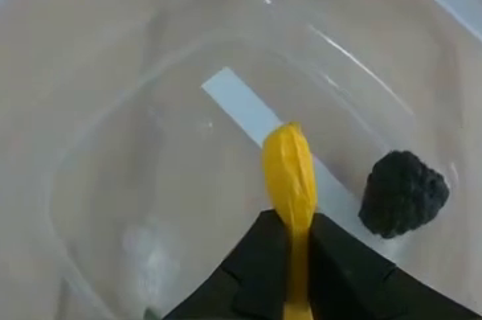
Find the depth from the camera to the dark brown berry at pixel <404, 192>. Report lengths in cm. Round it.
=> The camera is 12 centimetres from the dark brown berry at pixel <404, 192>.
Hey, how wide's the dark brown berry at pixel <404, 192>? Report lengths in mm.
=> 23 millimetres
